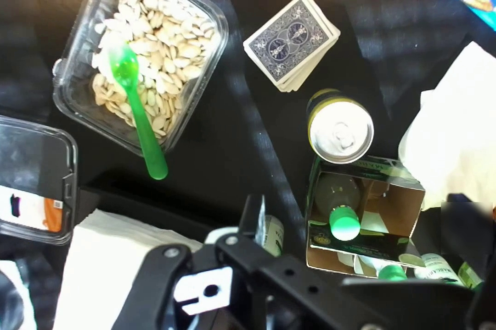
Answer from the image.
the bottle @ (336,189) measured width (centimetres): 4.3
